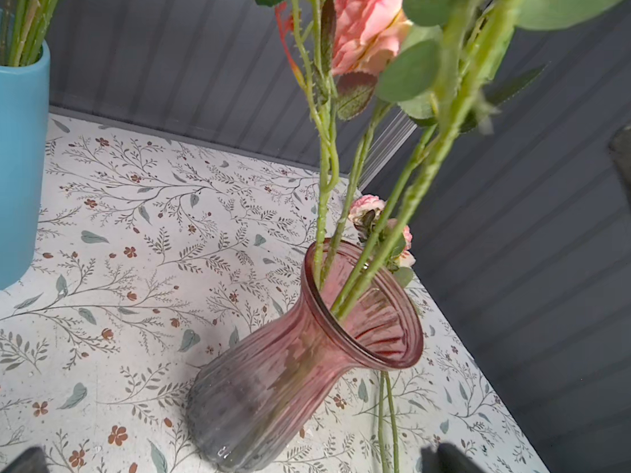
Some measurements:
Determine the distance from the spot at pixel x=616, y=340 to the spot at pixel x=108, y=399. Answer in centimeters. Tell me briefly.
From the spot at pixel x=616, y=340 to the spot at pixel x=108, y=399 it is 74.1 cm.
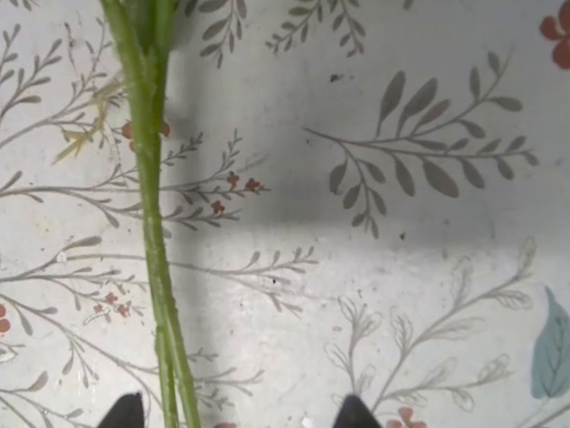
Determine the distance from the spot at pixel x=228, y=105 to the spot at pixel x=465, y=181. Answer in centimeters. Tell me briefly.
From the spot at pixel x=228, y=105 to the spot at pixel x=465, y=181 it is 7.6 cm.
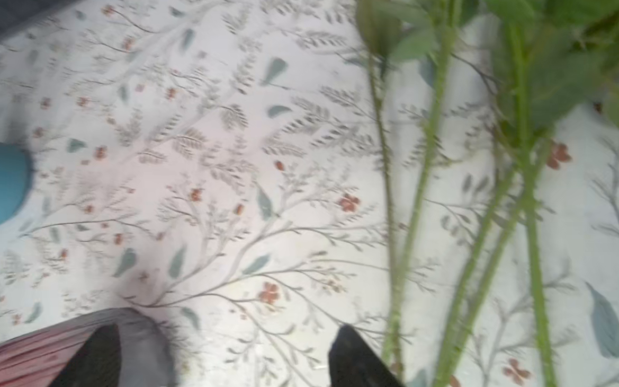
Determine the distance from the spot at pixel x=472, y=206 to the spot at pixel x=577, y=36. Answer in centimeters. Tell me briefly.
From the spot at pixel x=472, y=206 to the spot at pixel x=577, y=36 it is 10.9 cm.
